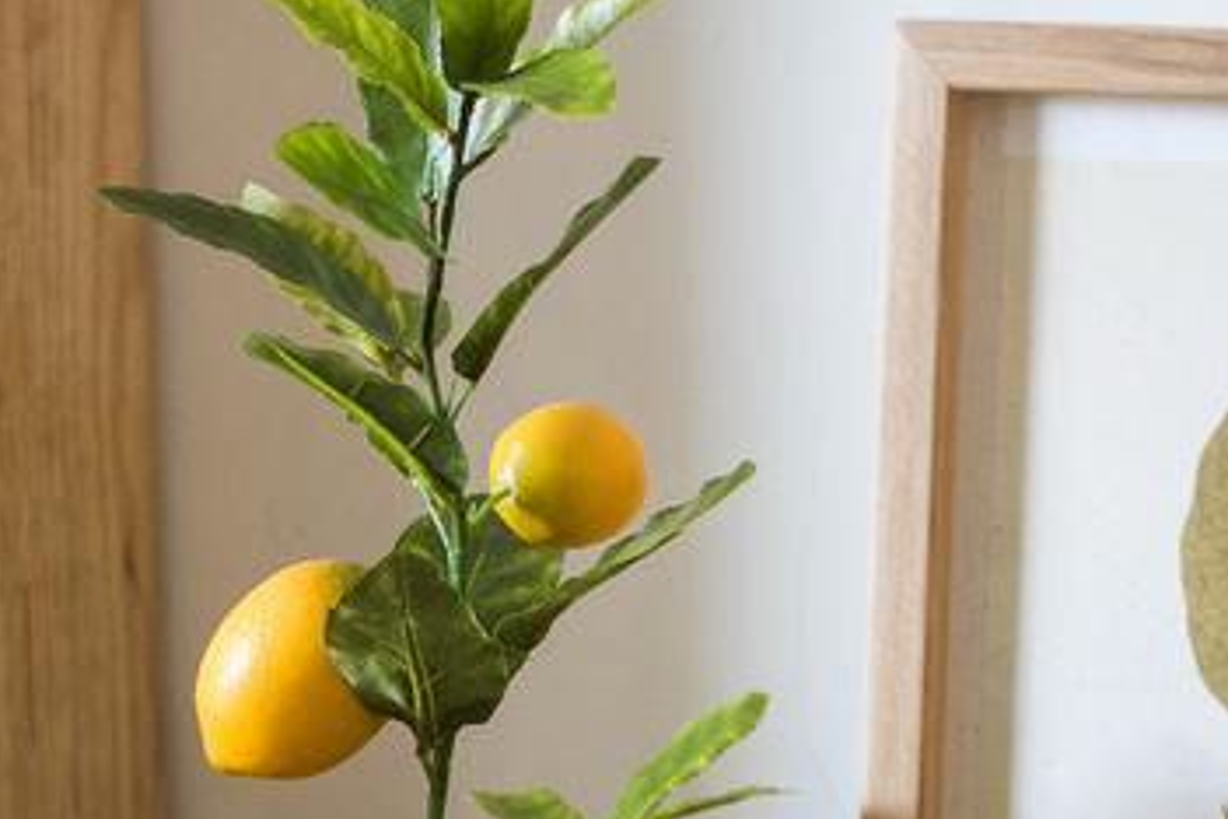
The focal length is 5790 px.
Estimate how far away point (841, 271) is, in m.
2.181
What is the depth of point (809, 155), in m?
2.174
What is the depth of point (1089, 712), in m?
2.127
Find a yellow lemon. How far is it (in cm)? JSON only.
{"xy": [281, 680], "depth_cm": 194.1}
